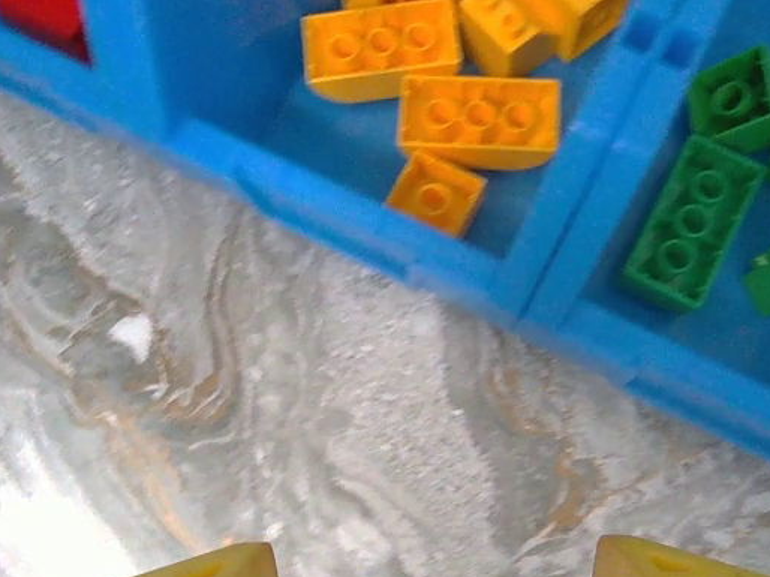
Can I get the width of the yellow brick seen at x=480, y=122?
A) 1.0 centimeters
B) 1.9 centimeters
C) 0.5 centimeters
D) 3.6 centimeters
D) 3.6 centimeters
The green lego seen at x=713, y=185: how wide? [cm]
3.2 centimeters
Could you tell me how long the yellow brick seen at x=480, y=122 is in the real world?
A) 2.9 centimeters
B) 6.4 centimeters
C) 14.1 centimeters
B) 6.4 centimeters
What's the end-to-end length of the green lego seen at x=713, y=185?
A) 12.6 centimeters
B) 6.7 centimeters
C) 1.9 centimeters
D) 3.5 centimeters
B) 6.7 centimeters
